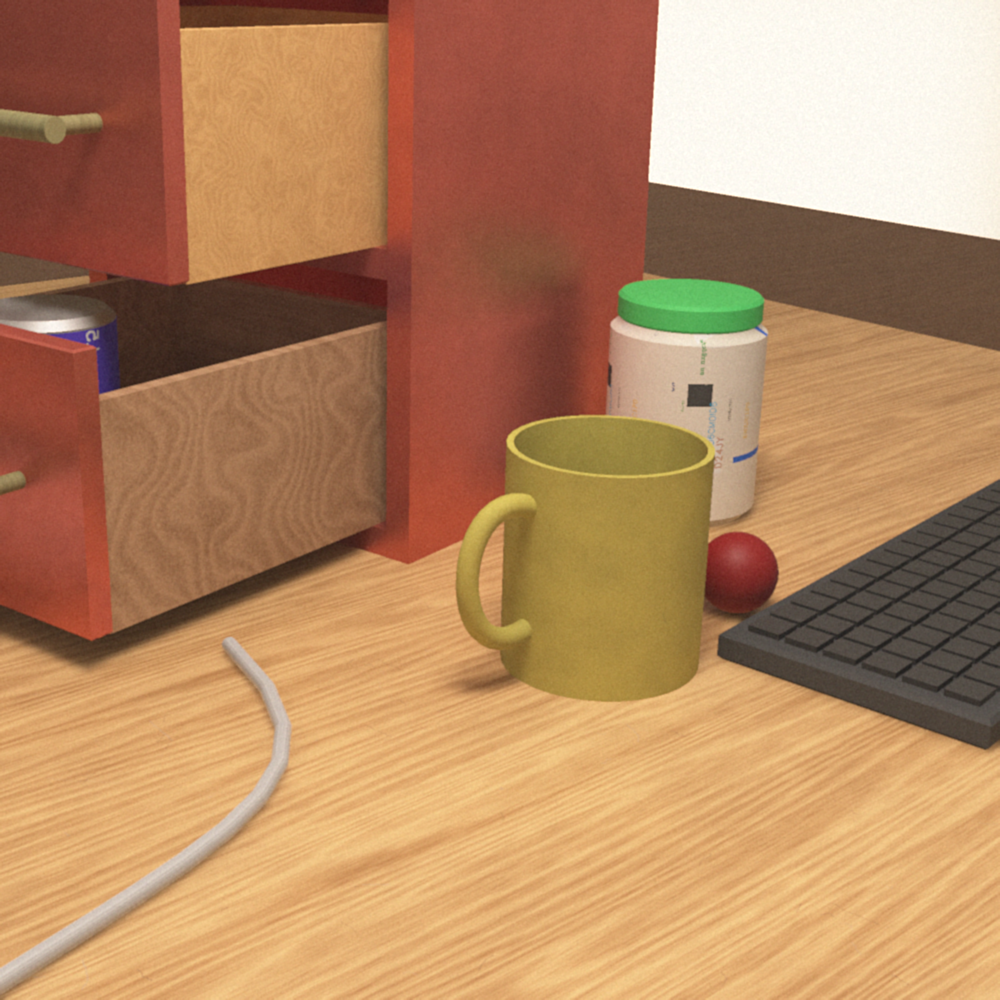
- The jar at (695, 372) and the mug at (596, 557): which of them is farther from the lens?
- the jar
- distance camera the surface at (920, 734)
- approximately 65.1 centimeters
- From the camera's viewpoint, is the surface at (304, 271) closer in than the ball at (740, 572)?
- no
- What's the camera depth reading for the surface at (65, 556)?
- approximately 66.9 centimeters
- Pick the nearer of the surface at (960, 641) and the surface at (682, 356).
- the surface at (960, 641)
- What's the camera depth reading for the surface at (766, 940)?
- approximately 51.1 centimeters
- What is the Euclidean distance between the ball at (740, 572) and the jar at (695, 372)?
- approximately 14.3 centimeters
- How far from the camera would you say the surface at (715, 524) is?
- approximately 87.9 centimeters
